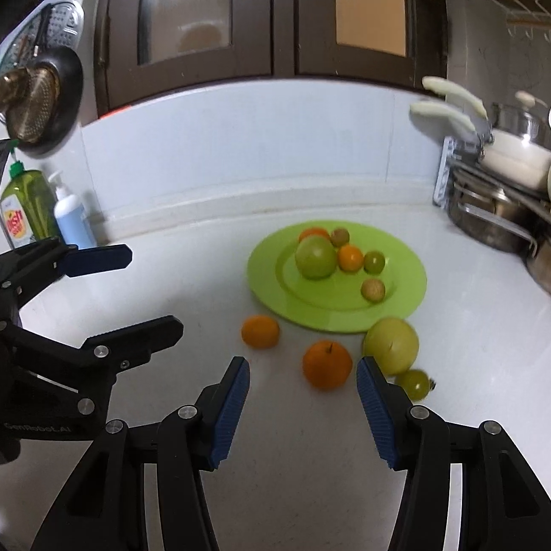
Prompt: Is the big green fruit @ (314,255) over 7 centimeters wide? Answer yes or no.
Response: no

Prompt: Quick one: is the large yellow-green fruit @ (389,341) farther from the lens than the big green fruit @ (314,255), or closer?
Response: closer

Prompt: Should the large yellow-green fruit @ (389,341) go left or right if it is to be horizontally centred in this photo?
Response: left

